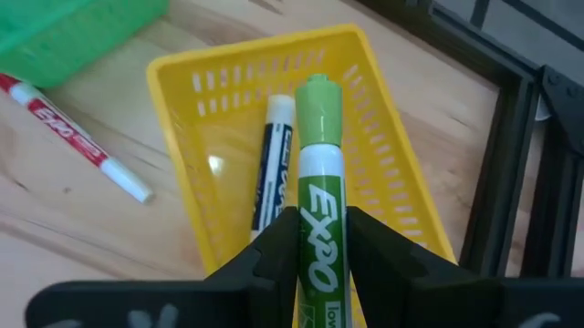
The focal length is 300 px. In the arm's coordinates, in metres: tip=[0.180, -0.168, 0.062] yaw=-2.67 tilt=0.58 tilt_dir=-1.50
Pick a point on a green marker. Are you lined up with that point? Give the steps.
Green marker: at (319, 155)
Spot straight below the gripper: (321, 215)
Offset right in the picture ≈ -0.005 m
Offset up in the picture ≈ 0.021 m
Picture right, in the arm's axes = (cos(yaw), sin(yaw)) = (cos(-2.67), sin(-2.67)) = (-0.891, -0.454)
Picture up, in the arm's axes = (-sin(yaw), cos(yaw)) = (0.454, -0.891)
Move = offset right × picture right + offset up × picture up = -0.005 × (-0.891, -0.454) + 0.021 × (0.454, -0.891) = (0.014, -0.016) m
Goal = tip + move = (0.180, -0.168) + (0.014, -0.016) = (0.194, -0.184) m
Distance to move = √(0.014² + (-0.016)²) = 0.021 m
Lined up (within 0.02 m)? 0.021 ≥ 0.02, so no
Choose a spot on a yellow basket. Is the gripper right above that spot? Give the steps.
Yellow basket: at (392, 183)
Spot straight below the gripper: (321, 215)
Offset right in the picture ≈ 0.060 m
Offset up in the picture ≈ 0.019 m
Picture right, in the arm's axes = (cos(yaw), sin(yaw)) = (cos(-2.67), sin(-2.67)) = (-0.891, -0.454)
Picture up, in the arm's axes = (-sin(yaw), cos(yaw)) = (0.454, -0.891)
Move = offset right × picture right + offset up × picture up = 0.060 × (-0.891, -0.454) + 0.019 × (0.454, -0.891) = (-0.045, -0.044) m
Goal = tip + move = (0.180, -0.168) + (-0.045, -0.044) = (0.135, -0.212) m
Distance to move = √((-0.045)² + (-0.044)²) = 0.063 m
Lined up (within 0.02 m)? 0.063 ≥ 0.02, so no
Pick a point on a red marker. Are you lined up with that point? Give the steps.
Red marker: at (74, 137)
Spot straight below the gripper: (321, 215)
Offset right in the picture ≈ -0.115 m
Offset up in the picture ≈ 0.042 m
Picture right, in the arm's axes = (cos(yaw), sin(yaw)) = (cos(-2.67), sin(-2.67)) = (-0.891, -0.454)
Picture up, in the arm's axes = (-sin(yaw), cos(yaw)) = (0.454, -0.891)
Move = offset right × picture right + offset up × picture up = -0.115 × (-0.891, -0.454) + 0.042 × (0.454, -0.891) = (0.122, 0.015) m
Goal = tip + move = (0.180, -0.168) + (0.122, 0.015) = (0.302, -0.153) m
Distance to move = √(0.122² + 0.015²) = 0.123 m
Lined up (within 0.02 m)? 0.123 ≥ 0.02, so no
